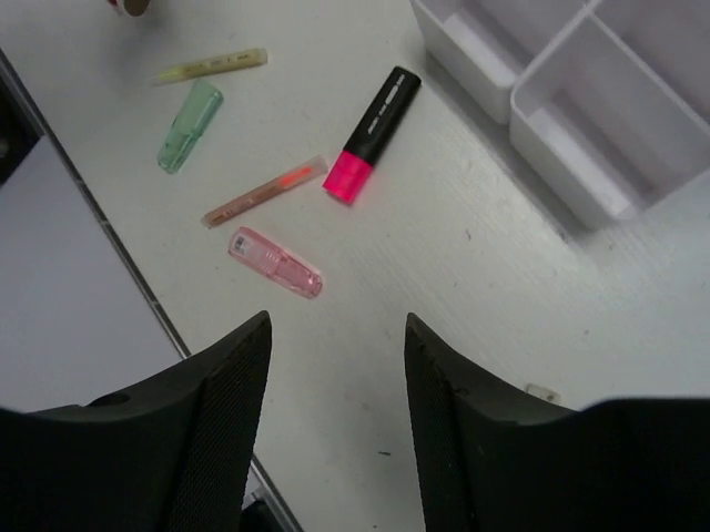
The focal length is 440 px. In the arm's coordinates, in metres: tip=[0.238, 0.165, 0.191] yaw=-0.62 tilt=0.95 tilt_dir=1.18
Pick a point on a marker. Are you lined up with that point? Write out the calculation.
Marker: pixel (373, 133)
Going straight down, the gripper lands at: (421, 302)
Error right in the image ≈ -0.033 m
Error up in the image ≈ 0.123 m
Image right, in the arm's axes = (cos(yaw), sin(yaw)) = (cos(-0.62), sin(-0.62)) = (0.814, -0.581)
Image up, in the arm's axes = (-sin(yaw), cos(yaw)) = (0.581, 0.814)
Move = error right × image right + error up × image up = -0.033 × (0.814, -0.581) + 0.123 × (0.581, 0.814) = (0.045, 0.119) m
Target = tip + move = (0.238, 0.165) + (0.045, 0.119) = (0.283, 0.284) m
Distance to move = √(0.045² + 0.119²) = 0.127 m
Lined up (within 0.02 m)? 0.127 ≥ 0.02, so no
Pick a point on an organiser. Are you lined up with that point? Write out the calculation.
Organiser: pixel (555, 100)
Going straight down, the gripper lands at: (421, 302)
Error right in the image ≈ 0.091 m
Error up in the image ≈ 0.137 m
Image right, in the arm's axes = (cos(yaw), sin(yaw)) = (cos(-0.62), sin(-0.62)) = (0.814, -0.581)
Image up, in the arm's axes = (-sin(yaw), cos(yaw)) = (0.581, 0.814)
Move = error right × image right + error up × image up = 0.091 × (0.814, -0.581) + 0.137 × (0.581, 0.814) = (0.154, 0.059) m
Target = tip + move = (0.238, 0.165) + (0.154, 0.059) = (0.392, 0.224) m
Distance to move = √(0.154² + 0.059²) = 0.165 m
Lined up (within 0.02 m)? 0.165 ≥ 0.02, so no
